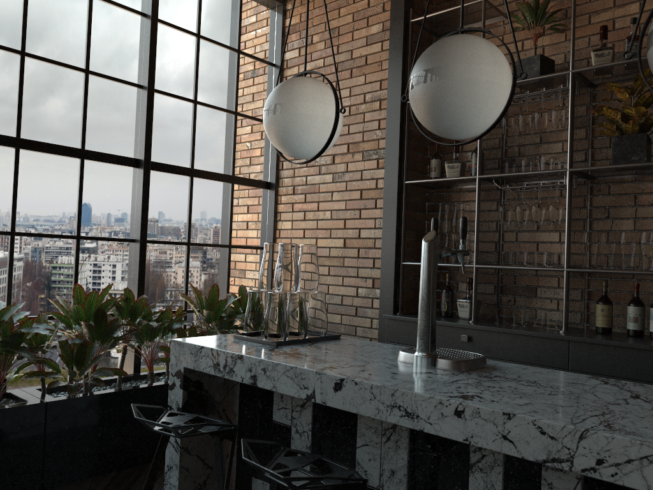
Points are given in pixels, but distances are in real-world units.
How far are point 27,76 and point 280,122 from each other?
6.71ft

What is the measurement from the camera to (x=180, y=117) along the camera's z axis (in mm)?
4183

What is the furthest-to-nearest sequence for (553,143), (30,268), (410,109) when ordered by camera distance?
1. (553,143)
2. (30,268)
3. (410,109)

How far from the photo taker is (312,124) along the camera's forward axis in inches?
88.0

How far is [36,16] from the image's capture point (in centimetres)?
343

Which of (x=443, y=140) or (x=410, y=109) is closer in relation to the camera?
(x=410, y=109)

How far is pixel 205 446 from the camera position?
7.75 ft

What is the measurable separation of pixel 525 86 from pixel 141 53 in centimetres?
260

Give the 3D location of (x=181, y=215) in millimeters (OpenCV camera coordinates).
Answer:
(-1077, -215, 4199)

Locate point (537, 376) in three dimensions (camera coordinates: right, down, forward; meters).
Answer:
(0.69, 0.43, 1.85)

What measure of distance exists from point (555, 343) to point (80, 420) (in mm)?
2630

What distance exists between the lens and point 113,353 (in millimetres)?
3818

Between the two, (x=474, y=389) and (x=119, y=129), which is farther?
(x=119, y=129)

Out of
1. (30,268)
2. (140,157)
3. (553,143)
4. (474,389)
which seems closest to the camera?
(474,389)

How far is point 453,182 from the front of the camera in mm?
4165

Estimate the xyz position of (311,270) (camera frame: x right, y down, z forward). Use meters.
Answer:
(-0.07, 0.11, 2.46)

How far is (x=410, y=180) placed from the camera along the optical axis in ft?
13.0

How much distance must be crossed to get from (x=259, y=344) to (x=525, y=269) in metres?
1.84

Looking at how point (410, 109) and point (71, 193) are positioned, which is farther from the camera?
point (71, 193)

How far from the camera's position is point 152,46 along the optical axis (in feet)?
12.8

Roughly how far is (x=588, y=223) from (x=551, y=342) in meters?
0.83

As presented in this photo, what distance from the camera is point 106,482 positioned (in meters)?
3.07

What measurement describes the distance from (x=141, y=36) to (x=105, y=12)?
0.27 m
